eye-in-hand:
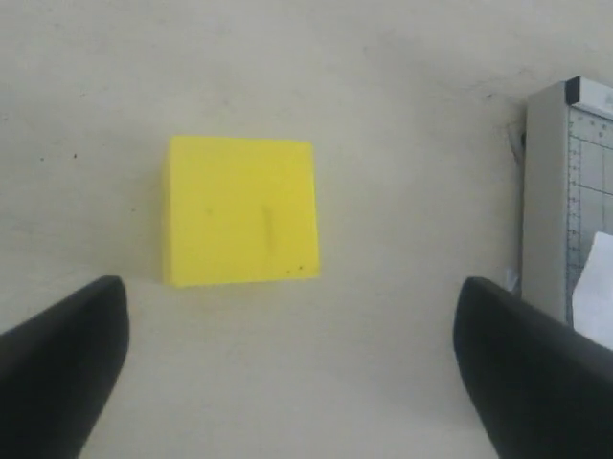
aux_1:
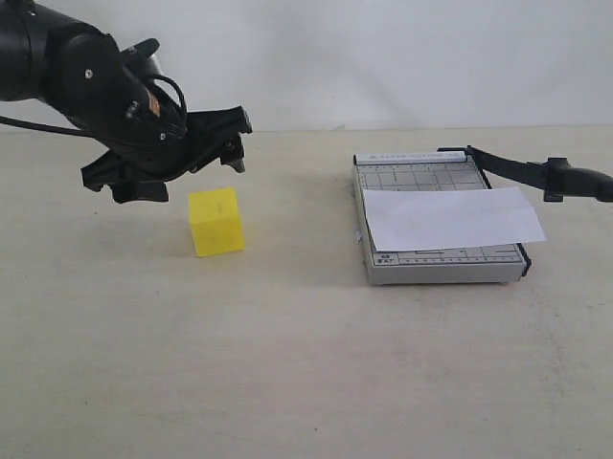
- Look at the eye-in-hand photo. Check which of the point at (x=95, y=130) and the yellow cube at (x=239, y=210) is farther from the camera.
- The point at (x=95, y=130).
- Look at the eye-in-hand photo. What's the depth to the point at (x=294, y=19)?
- 278 mm.
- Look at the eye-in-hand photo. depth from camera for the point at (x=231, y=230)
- 184 mm.
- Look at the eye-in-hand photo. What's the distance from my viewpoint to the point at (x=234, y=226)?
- 184 mm.
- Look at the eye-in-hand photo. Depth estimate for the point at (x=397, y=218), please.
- 269 mm.
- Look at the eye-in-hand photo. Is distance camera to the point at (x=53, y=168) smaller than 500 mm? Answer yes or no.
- Yes.
